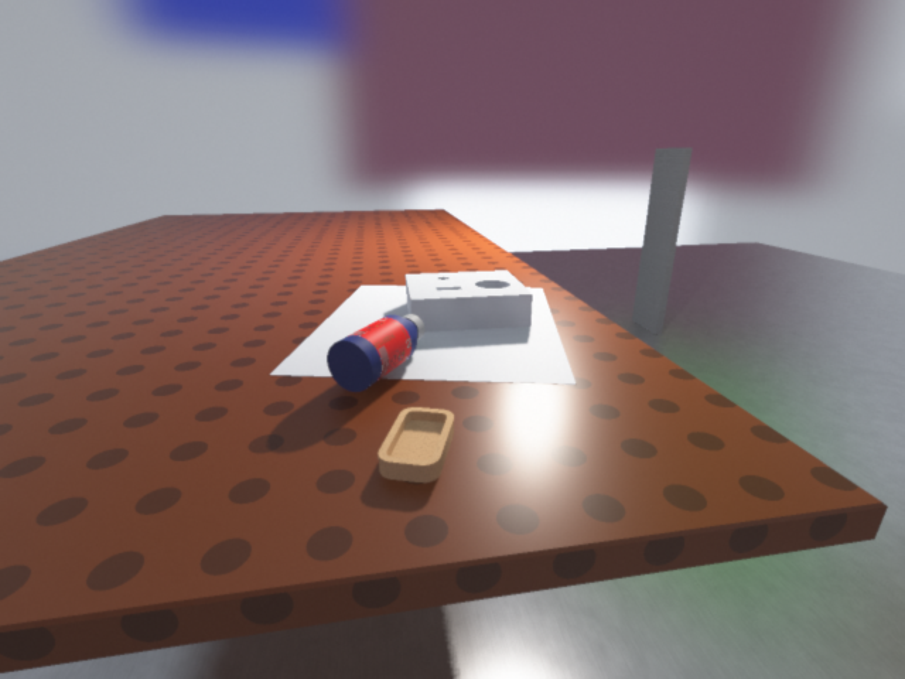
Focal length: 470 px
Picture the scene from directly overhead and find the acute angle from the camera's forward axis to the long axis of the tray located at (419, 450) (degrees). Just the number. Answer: 10
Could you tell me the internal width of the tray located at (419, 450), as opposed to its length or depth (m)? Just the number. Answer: 0.032
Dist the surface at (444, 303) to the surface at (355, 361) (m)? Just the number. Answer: 0.178
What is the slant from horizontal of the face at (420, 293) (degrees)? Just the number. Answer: 1
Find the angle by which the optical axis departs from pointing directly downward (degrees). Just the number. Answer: 69
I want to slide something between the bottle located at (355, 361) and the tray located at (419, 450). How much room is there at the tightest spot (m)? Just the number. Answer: 0.056
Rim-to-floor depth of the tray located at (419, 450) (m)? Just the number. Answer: 0.008
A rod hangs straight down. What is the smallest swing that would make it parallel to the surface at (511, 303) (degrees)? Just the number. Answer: 1
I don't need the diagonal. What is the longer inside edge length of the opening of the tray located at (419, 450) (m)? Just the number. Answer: 0.062
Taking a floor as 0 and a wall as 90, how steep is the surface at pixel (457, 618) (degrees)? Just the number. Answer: 0
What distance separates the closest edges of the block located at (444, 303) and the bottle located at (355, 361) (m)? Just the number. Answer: 0.044
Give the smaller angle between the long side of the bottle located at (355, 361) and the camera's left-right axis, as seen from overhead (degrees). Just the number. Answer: 65
